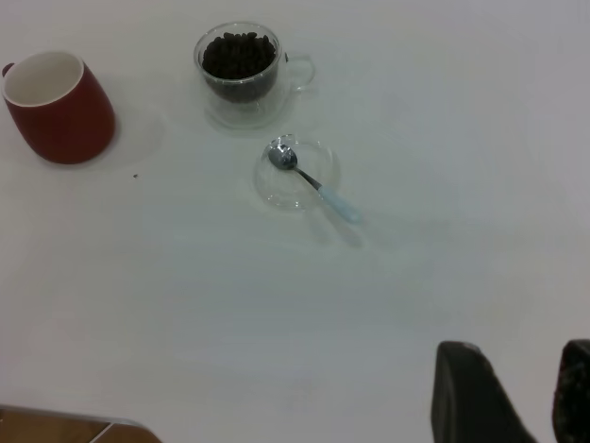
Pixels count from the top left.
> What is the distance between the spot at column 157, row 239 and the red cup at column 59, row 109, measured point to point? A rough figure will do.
about 15 cm
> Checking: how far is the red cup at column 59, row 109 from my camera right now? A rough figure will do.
about 54 cm
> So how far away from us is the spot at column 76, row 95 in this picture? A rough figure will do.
about 55 cm
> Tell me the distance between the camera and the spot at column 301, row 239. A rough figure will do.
about 53 cm
